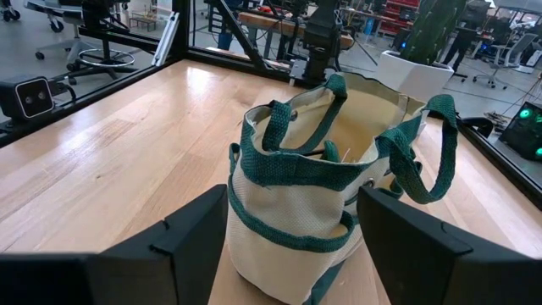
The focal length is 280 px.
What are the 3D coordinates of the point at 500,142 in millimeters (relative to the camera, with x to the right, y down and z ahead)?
(2568, -93, 3027)

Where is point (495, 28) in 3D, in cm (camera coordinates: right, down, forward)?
(358.4, -194.3, 432.3)

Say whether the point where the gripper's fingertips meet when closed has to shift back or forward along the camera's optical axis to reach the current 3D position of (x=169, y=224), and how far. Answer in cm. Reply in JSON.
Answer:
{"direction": "back", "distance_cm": 3.7}

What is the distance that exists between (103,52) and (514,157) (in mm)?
4124

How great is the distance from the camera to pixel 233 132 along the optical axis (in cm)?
43.6

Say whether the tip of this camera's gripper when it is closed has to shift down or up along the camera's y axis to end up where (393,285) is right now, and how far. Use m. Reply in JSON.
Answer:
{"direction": "down", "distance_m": 0.021}

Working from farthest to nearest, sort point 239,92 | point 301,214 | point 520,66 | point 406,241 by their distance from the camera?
point 520,66 > point 239,92 > point 301,214 > point 406,241

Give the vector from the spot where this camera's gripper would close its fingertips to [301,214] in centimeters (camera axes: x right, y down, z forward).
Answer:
(0.5, 1.4, 3.1)

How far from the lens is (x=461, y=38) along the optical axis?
4.429m

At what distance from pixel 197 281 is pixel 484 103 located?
198.82 inches

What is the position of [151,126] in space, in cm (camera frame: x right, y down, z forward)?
(-17.6, -3.6, 40.7)

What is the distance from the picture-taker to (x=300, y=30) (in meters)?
1.763

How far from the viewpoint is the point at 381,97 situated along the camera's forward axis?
0.936 ft

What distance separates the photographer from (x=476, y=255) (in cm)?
5.7

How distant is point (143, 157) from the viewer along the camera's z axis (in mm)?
340

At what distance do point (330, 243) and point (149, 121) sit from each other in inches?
14.15

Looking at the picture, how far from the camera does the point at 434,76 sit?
487mm

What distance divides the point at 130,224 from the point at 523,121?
391.8 centimetres

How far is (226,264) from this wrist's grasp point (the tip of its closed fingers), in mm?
155

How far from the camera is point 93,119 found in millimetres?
395

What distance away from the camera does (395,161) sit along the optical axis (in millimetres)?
138

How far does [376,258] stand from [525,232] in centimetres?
40.4

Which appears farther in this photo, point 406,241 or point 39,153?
point 39,153

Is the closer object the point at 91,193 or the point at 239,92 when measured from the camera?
the point at 91,193

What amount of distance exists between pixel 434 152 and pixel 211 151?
41.8 cm

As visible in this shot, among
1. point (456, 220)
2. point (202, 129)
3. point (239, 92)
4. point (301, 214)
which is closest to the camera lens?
point (301, 214)

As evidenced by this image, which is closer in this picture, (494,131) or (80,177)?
(80,177)
